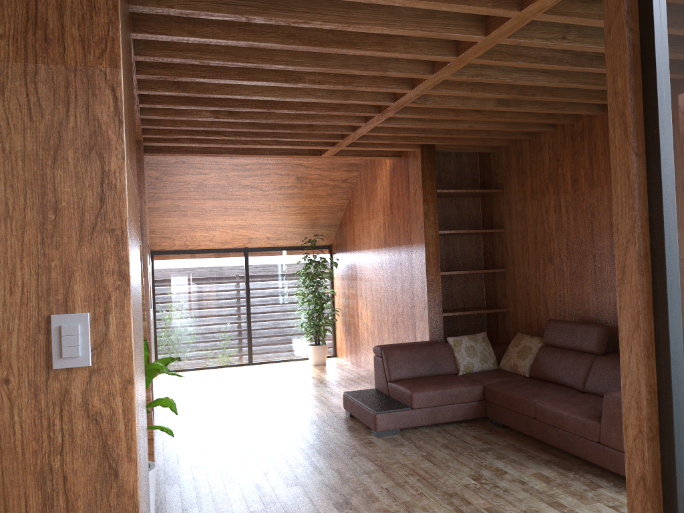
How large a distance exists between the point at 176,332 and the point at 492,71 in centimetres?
554

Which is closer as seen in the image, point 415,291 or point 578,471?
point 578,471

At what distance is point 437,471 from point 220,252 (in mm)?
4942

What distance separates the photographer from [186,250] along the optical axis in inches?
300

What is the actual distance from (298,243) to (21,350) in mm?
6680

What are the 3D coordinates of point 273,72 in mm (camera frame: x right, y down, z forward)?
(-436, -1044, 3299)

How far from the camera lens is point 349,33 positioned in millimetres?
2851

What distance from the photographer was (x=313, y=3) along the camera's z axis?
251cm

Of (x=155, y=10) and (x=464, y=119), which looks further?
(x=464, y=119)

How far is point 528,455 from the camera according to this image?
12.3ft

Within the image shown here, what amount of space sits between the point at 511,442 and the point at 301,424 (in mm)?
1653

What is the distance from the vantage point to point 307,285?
24.8 feet

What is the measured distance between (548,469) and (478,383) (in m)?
1.15

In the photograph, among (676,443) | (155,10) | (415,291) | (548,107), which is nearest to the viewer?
(676,443)

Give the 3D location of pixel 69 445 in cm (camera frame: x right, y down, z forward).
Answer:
(-66, 43, 138)

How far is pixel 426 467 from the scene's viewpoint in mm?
3632

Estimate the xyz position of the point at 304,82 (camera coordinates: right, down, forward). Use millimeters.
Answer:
(-269, -1005, 3354)

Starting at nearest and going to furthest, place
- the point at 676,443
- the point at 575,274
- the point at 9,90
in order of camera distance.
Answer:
the point at 9,90 → the point at 676,443 → the point at 575,274

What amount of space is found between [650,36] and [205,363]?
6746 mm

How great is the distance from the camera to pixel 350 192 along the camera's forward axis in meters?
7.28

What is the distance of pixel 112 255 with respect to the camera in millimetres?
1421

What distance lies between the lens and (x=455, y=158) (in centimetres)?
596

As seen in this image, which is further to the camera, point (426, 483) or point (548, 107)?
point (548, 107)
